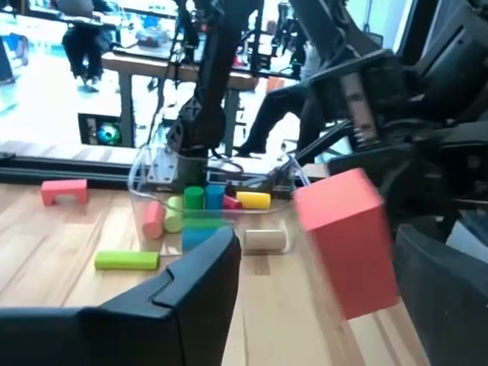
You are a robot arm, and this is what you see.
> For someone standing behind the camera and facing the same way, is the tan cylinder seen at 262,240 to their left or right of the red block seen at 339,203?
left
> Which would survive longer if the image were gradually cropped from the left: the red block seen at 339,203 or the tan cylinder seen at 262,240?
the red block
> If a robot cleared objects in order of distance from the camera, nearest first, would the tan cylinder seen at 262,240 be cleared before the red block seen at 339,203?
no
